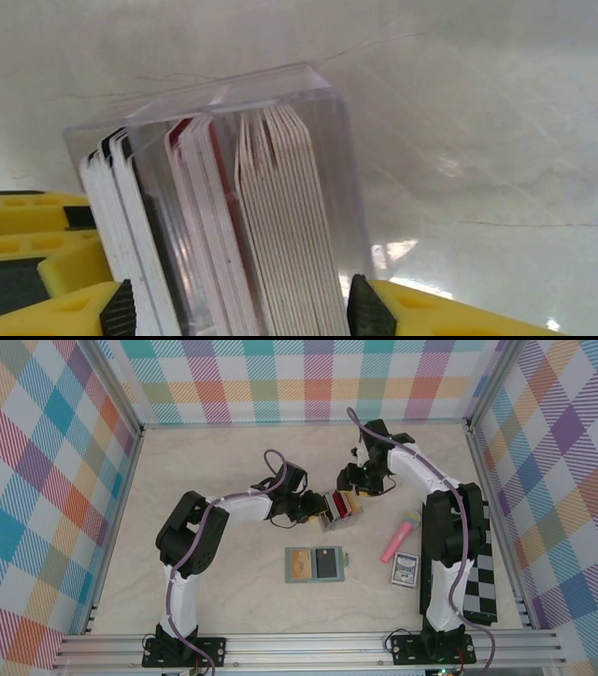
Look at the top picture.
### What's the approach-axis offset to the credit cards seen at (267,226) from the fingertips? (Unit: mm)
20 mm.

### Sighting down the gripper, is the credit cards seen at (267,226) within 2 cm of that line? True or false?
True.

